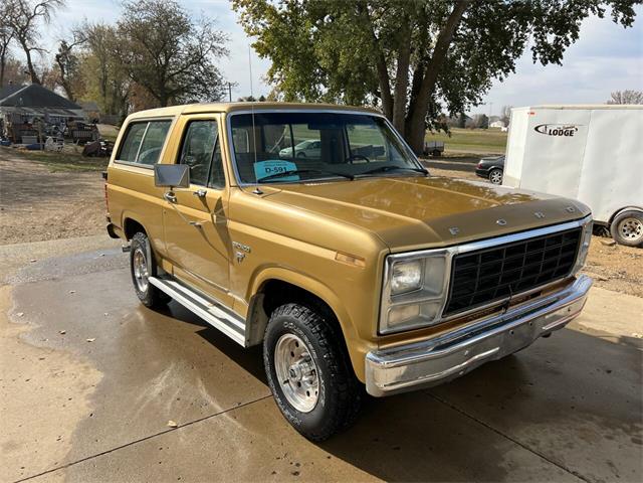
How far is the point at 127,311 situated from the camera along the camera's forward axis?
526 centimetres

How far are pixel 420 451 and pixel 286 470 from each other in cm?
83

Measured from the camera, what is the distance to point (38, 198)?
1241 centimetres

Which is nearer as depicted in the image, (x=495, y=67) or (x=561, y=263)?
(x=561, y=263)

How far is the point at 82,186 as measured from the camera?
14883 mm

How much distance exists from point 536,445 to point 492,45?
92.7 ft

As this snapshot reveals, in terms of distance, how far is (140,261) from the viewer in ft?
17.6

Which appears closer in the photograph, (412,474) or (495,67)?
(412,474)

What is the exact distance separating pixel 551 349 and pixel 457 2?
23.9m

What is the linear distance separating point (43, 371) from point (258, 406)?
1.86 metres

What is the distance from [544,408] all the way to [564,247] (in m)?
1.17

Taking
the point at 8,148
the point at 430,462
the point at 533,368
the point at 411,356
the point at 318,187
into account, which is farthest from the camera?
the point at 8,148

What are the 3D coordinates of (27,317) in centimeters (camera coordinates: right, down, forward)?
(-302, 78, 502)

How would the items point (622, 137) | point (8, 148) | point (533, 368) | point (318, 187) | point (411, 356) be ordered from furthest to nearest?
point (8, 148)
point (622, 137)
point (533, 368)
point (318, 187)
point (411, 356)

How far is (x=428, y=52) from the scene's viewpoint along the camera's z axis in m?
29.5

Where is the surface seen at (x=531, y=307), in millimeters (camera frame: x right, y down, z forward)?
(1343, 420, 3117)

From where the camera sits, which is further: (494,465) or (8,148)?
(8,148)

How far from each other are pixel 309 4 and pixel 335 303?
80.7 feet

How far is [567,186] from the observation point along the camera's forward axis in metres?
10.4

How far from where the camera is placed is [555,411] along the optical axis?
347cm

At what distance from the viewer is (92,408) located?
3465mm

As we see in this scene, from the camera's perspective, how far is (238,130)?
12.1ft

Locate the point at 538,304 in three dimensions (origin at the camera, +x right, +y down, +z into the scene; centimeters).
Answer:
(140, 41, 317)
